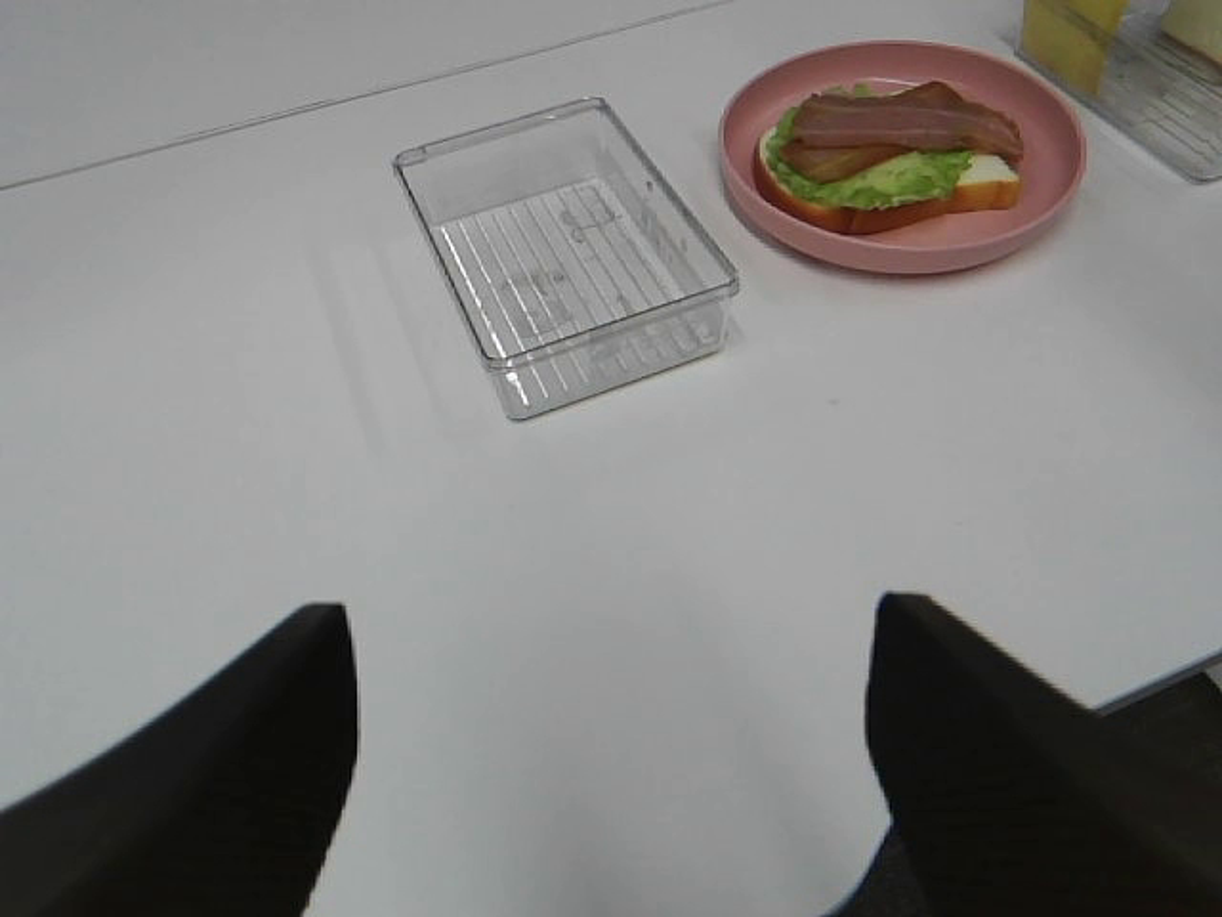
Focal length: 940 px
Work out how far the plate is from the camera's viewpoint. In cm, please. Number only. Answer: 50.4
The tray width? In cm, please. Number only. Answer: 13.6
